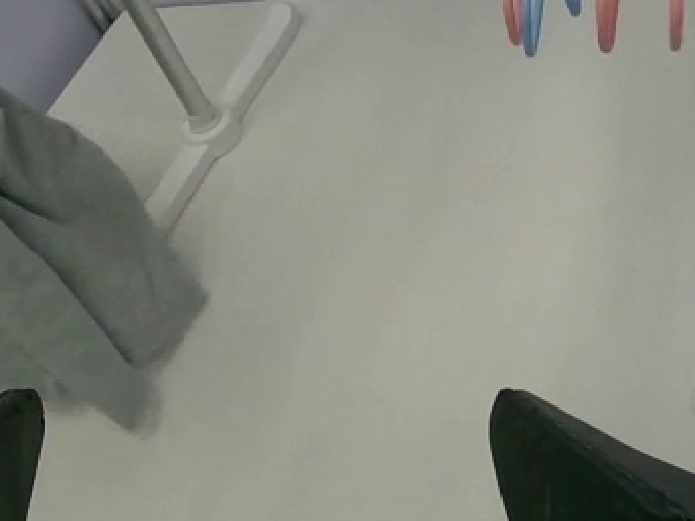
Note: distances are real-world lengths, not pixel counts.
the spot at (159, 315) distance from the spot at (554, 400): 13 in
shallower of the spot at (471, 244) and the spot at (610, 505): The spot at (610, 505)
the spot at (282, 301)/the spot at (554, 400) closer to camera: The spot at (554, 400)
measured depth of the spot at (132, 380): 25 in
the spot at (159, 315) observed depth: 27 in
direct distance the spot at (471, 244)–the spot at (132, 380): 12 in
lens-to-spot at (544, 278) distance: 24 in
